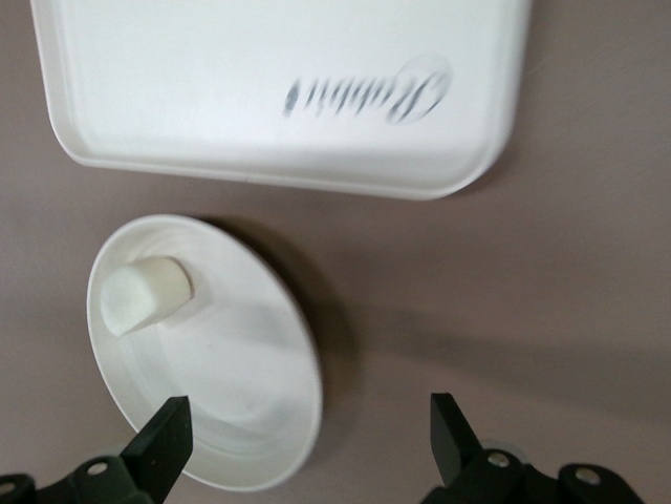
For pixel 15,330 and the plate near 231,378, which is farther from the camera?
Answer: pixel 15,330
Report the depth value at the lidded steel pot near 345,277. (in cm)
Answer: not in this picture
